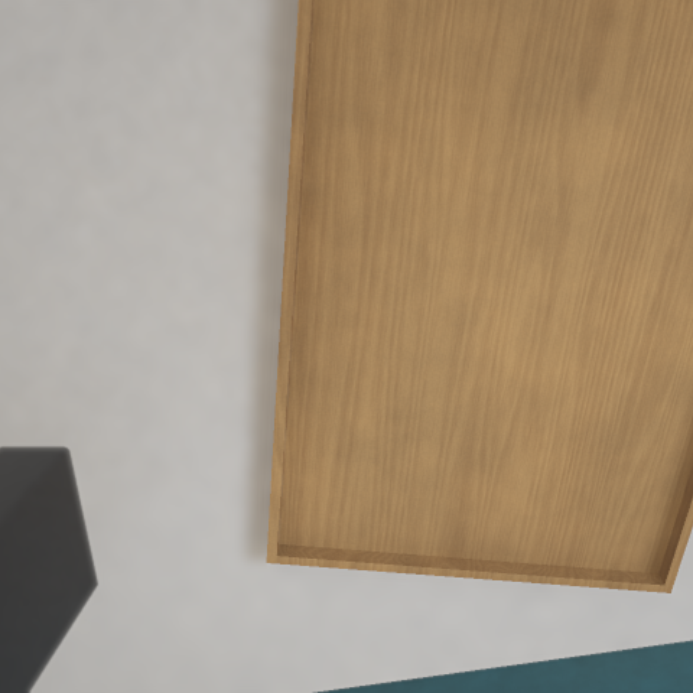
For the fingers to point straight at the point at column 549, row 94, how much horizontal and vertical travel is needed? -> 3.2cm right and 3.9cm up, roughly.
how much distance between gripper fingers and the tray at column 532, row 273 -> The fingertips are 19.5cm from the tray.
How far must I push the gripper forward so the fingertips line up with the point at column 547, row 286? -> Something like 19.1cm.
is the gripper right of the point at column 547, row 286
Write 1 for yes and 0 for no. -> 0
